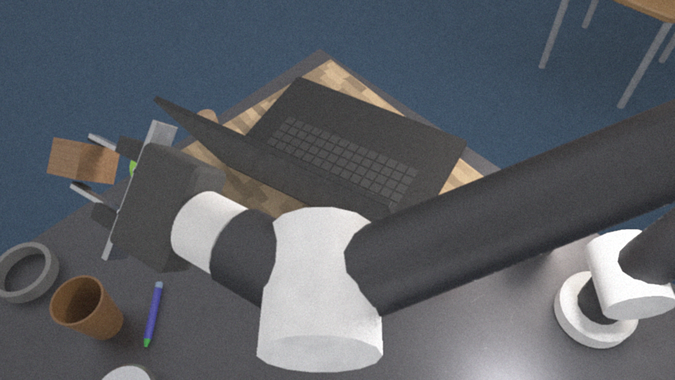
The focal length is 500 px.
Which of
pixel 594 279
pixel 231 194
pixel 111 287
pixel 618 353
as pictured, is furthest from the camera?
pixel 231 194

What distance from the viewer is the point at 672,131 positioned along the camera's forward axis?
282 mm

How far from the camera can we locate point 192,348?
69.8cm

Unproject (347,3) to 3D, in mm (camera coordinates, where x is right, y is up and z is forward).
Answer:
(54, 996, 2659)

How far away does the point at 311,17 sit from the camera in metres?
2.608

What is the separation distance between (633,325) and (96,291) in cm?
72.5

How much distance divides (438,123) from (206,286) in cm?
158.7

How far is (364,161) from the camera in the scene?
33.45 inches

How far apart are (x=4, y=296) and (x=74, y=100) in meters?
1.880

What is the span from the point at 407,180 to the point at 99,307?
49.0cm

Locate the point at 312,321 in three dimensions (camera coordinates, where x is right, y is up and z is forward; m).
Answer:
(-0.014, -0.072, 0.272)

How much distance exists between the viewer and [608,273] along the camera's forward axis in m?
0.573

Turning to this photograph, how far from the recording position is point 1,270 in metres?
0.773

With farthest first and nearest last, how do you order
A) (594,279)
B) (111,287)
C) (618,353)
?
(111,287), (618,353), (594,279)

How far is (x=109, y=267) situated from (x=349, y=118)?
0.473 meters

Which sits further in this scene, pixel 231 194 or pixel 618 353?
pixel 231 194

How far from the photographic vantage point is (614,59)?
7.531 ft

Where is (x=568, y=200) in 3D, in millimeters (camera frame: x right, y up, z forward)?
(131, -6, 282)

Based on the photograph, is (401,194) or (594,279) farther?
(401,194)

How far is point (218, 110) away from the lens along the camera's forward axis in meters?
2.264

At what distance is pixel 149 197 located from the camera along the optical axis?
0.361 m

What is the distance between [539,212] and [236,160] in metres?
0.564
